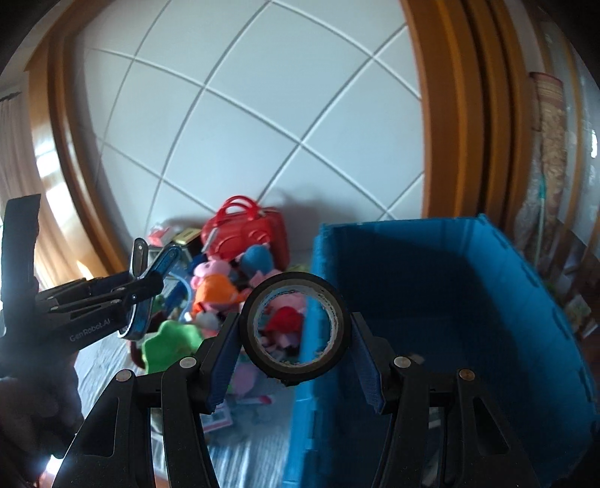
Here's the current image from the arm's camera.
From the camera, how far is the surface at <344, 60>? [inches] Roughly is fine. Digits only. 22
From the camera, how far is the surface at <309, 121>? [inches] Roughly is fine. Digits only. 27
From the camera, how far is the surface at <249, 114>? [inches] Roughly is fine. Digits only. 27
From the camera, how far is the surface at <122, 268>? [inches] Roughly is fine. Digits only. 40
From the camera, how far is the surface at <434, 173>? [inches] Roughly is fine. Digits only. 25
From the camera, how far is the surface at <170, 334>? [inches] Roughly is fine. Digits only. 17
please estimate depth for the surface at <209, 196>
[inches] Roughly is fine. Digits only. 34
